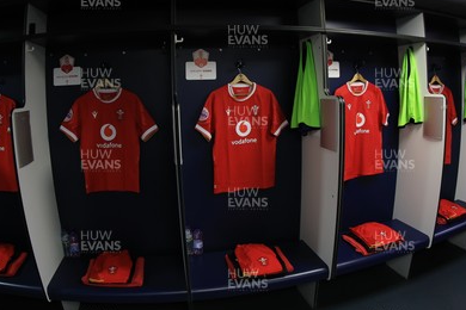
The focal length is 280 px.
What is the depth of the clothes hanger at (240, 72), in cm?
209.3
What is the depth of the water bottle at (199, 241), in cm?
219.7
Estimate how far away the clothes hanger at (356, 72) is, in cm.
236.3
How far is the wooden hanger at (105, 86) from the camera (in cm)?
202.1
